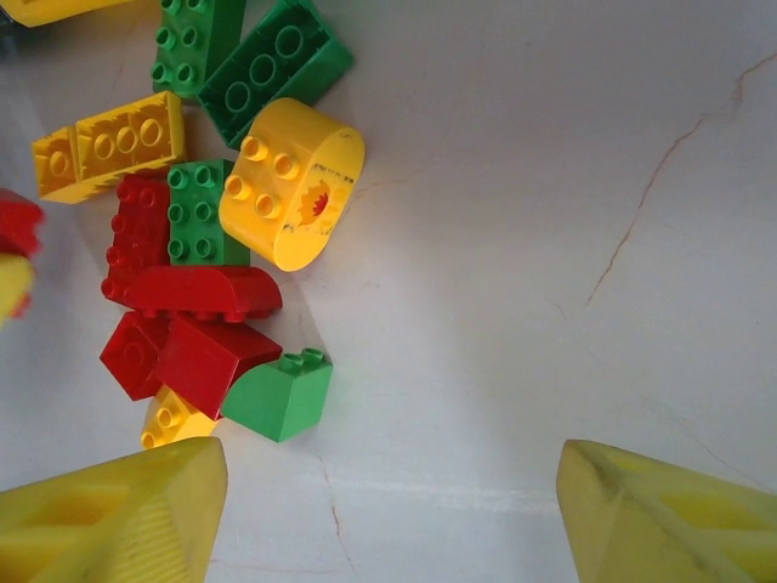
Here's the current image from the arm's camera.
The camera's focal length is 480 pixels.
To put the red block at pixel (x=130, y=352) at the image centre by turning the camera, should the camera turn right or left? -> Left.
If I'm facing the camera, should I look to my left or right of the small green brick at pixel (x=276, y=400) to find the red block at pixel (x=130, y=352)? -> Right.
